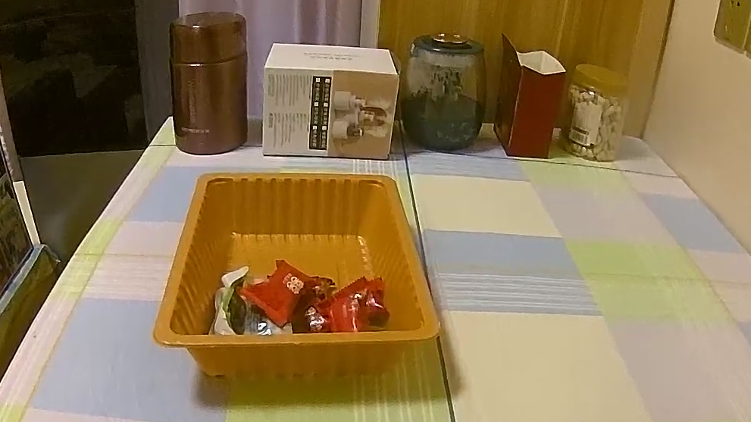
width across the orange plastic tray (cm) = 21.1
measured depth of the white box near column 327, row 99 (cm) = 73.1
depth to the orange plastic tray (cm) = 62.5
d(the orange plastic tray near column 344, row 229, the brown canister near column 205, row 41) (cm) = 33.7
